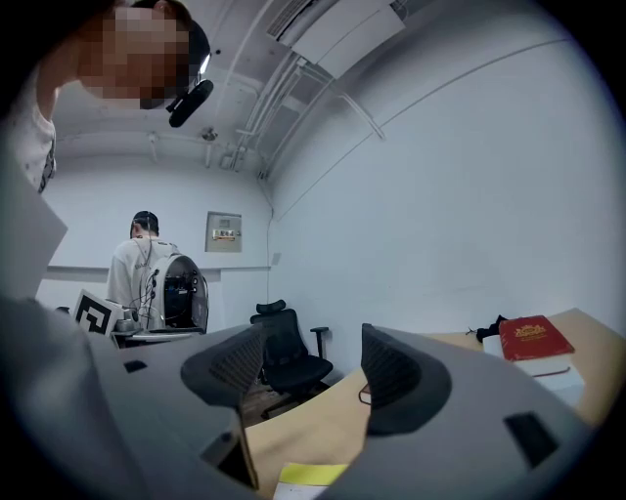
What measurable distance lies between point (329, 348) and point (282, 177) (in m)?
2.206

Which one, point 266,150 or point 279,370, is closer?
point 279,370

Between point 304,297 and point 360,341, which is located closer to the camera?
point 360,341

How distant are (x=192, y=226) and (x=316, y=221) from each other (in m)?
1.491

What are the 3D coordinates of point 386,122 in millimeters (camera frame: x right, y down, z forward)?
(530, -922, 778)

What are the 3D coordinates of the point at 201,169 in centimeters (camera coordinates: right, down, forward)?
(-158.9, -119.4, 165.9)

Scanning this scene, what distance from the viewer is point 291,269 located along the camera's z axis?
5.616 ft

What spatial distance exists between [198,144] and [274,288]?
2233 millimetres

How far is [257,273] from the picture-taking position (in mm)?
1846

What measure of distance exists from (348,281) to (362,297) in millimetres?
155

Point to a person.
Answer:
(136, 270)

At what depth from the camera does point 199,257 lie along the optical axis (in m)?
1.467

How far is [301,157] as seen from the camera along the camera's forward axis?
160.8cm

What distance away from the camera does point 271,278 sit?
188.9 centimetres

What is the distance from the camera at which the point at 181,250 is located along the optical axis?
4.450 ft

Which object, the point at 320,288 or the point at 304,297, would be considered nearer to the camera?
the point at 320,288

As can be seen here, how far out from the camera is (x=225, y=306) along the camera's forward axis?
1.525 m

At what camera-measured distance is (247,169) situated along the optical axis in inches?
80.96
